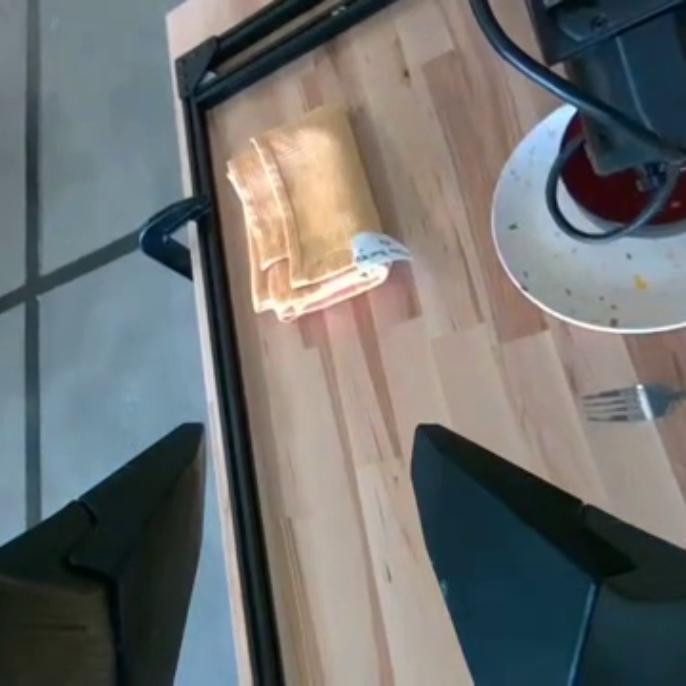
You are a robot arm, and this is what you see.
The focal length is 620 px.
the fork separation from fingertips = 40.4 cm.
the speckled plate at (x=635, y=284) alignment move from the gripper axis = Right by 25.7 cm / down by 5.3 cm.
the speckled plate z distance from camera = 44.5 cm.
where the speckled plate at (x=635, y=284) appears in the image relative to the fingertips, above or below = Above.
